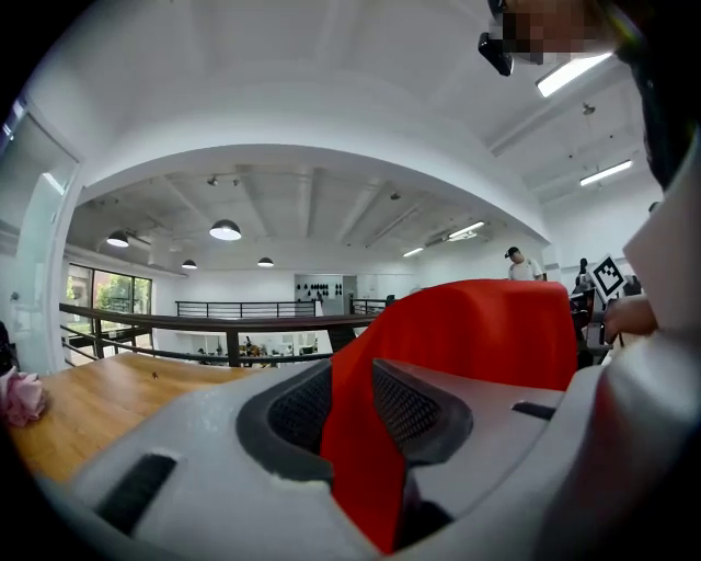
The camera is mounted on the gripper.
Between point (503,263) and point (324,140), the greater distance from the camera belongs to point (503,263).
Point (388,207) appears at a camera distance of 4.61 metres.
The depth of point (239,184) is 3.04 metres.
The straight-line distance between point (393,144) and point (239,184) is 3.53 metres.
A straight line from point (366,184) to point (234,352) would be 4.06 metres long.
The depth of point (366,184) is 3.64 metres.
